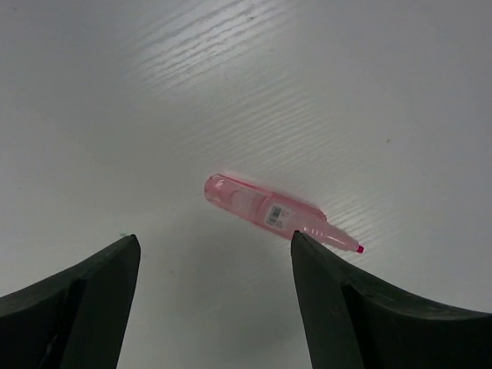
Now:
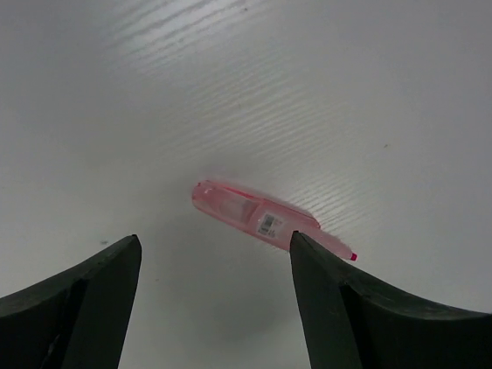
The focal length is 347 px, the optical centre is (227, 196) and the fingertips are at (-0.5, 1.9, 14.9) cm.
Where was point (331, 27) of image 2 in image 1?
[331, 32]
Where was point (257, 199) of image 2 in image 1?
[265, 192]
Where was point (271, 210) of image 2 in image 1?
[278, 202]
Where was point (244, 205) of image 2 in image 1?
[253, 198]
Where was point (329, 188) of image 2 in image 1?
[333, 182]
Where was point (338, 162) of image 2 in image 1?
[342, 157]
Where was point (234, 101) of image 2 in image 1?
[243, 101]
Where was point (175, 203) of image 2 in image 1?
[187, 199]
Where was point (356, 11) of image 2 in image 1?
[354, 17]
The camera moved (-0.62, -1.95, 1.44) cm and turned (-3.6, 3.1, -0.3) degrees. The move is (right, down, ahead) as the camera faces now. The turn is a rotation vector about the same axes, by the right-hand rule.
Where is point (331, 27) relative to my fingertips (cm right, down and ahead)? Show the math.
Match in image 1: (331, 32)
Lens distortion: small
Corrected for the turn = (331, 32) rotated by (3.6, -3.1, 0.3) degrees = (315, 8)
Parallax in y = 8 - 27 = -19 px
Pixels from centre = 8 - 196 = -188 px
Depth = (focal length * move down - pixels from centre * move ahead) / parallax = (347 * (-1.95) - (-188) * 1.44) / (-19) = (-676.65 - (-270.72)) / (-19) = -405.93 / (-19) = 21.4 cm
Right of the camera: about 6.5 cm
Down from the camera: about -10.6 cm
Offset = (right, down, depth) - fingertips = (6.5, -10.6, 21.4) - (-0.5, 1.9, 14.9) = (7.0, -12.5, 6.5) cm
Would the fingertips close on that exact spot? no
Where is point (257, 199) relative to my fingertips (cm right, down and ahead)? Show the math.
Match in image 1: (265, 192)
Lens distortion: small
Corrected for the turn = (265, 192) rotated by (3.6, -3.1, 0.3) degrees = (246, 170)
Parallax in y = 170 - 199 = -29 px
Pixels from centre = 170 - 196 = -26 px
Depth = (focal length * move down - pixels from centre * move ahead) / parallax = (347 * (-1.95) - (-26) * 1.44) / (-29) = (-676.65 - (-37.44)) / (-29) = -639.21 / (-29) = 22.0 cm
Right of the camera = (x - centre x) * depth / focal length = (257 - 227) * 22.0 / 347 = 1.9 cm
Down from the camera = (y - centre y) * depth / focal length = (199 - 196) * 22.0 / 347 = 0.2 cm
Offset = (right, down, depth) - fingertips = (1.9, 0.2, 22.0) - (-0.5, 1.9, 14.9) = (2.4, -1.7, 7.1) cm
Would the fingertips close on that exact spot? no
